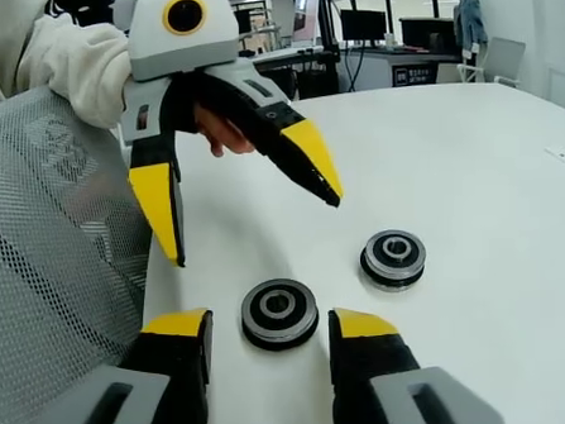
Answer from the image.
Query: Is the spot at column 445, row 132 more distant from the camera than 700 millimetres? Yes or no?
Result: No
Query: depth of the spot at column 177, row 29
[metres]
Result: 0.126
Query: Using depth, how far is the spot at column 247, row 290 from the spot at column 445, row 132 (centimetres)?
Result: 36.9
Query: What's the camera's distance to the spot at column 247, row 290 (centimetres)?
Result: 17.2
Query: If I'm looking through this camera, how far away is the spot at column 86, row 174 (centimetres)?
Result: 20.7
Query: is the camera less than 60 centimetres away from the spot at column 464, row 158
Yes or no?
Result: Yes
